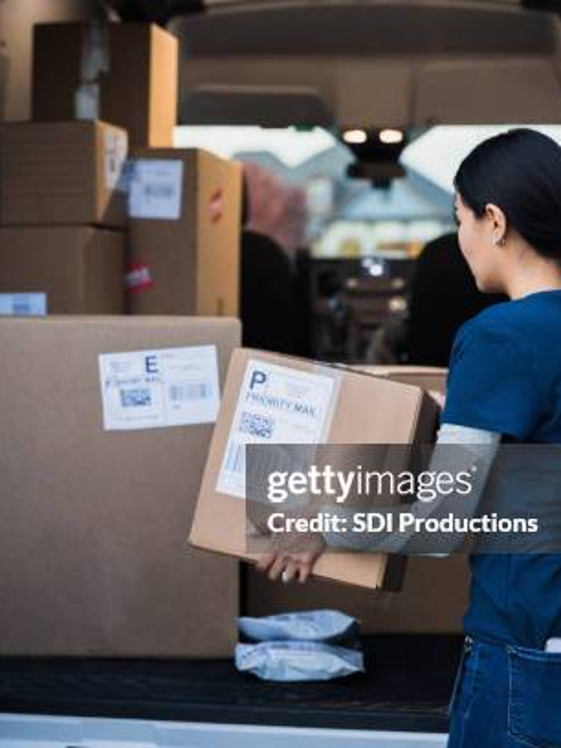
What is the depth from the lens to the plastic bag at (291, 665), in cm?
302.5
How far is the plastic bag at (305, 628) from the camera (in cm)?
323.3
